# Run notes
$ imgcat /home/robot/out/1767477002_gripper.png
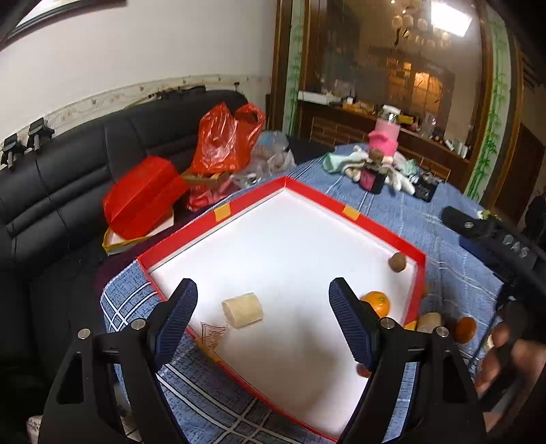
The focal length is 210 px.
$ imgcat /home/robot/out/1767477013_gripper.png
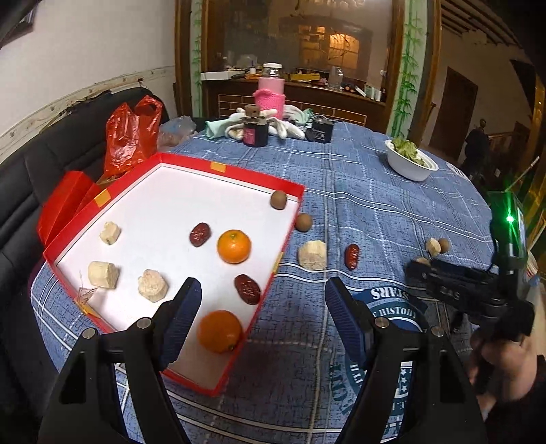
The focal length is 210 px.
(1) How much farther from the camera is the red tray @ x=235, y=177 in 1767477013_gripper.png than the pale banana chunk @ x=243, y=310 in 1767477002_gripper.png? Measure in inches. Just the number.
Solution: 5.6
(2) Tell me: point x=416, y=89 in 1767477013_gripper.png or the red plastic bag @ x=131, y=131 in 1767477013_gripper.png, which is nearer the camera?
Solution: red plastic bag @ x=131, y=131 in 1767477013_gripper.png
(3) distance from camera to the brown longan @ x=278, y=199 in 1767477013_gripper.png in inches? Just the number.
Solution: 10.5
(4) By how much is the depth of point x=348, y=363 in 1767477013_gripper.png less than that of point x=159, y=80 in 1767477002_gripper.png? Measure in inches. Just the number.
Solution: 30.7
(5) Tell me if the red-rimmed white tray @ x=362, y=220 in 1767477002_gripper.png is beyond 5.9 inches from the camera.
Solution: yep
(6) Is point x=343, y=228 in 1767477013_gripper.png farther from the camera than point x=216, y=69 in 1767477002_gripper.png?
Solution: nope
